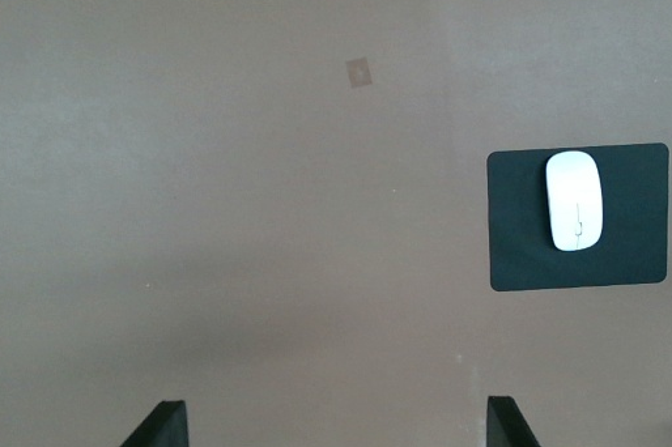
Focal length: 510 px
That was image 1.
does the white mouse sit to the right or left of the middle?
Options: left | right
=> right
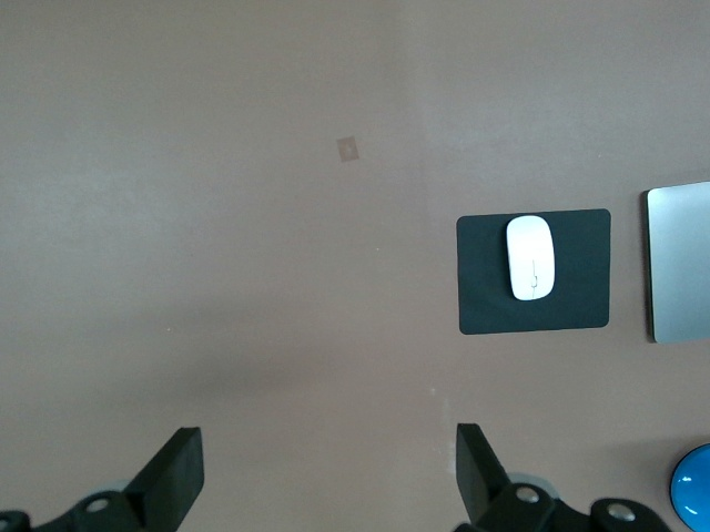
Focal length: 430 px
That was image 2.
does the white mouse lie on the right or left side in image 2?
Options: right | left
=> right
